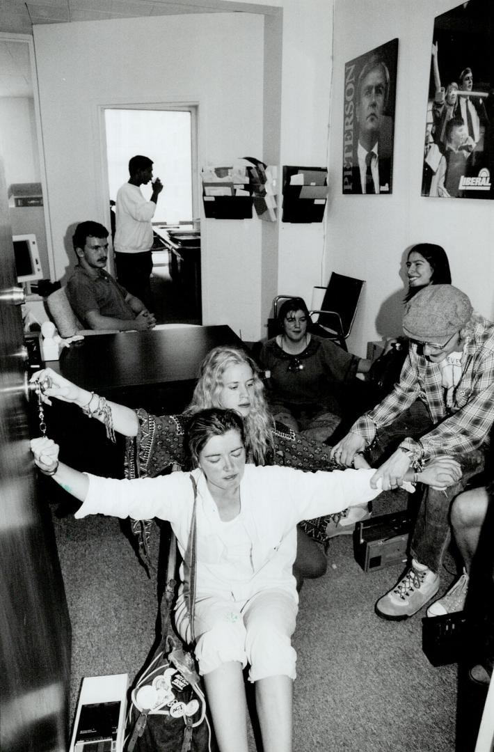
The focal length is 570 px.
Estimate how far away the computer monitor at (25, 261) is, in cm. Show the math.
Edge pixels: (24, 235), (29, 282)
Physical size ≈ 34.6 cm
Size in pixels = sqrt((29 - 24)^2 + (282 - 235)^2) = 47 px
Distance = focal length * physical size / size in pixels = 570 * 34.6 / 47 = 419.6 cm
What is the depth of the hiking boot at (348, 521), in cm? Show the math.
Edge pixels: (326, 533), (371, 511)
Physical size ≈ 23.2 cm
Size in pixels = sqrt((371 - 326)^2 + (533 - 511)^2) = 50 px
Distance = focal length * physical size / size in pixels = 570 * 23.2 / 50 = 264.5 cm
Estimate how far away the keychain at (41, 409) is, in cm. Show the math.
Edge pixels: (38, 381), (44, 436)
Physical size ≈ 17.6 cm
Size in pixels = sqrt((44 - 38)^2 + (436 - 381)^2) = 55 px
Distance = focal length * physical size / size in pixels = 570 * 17.6 / 55 = 182.4 cm
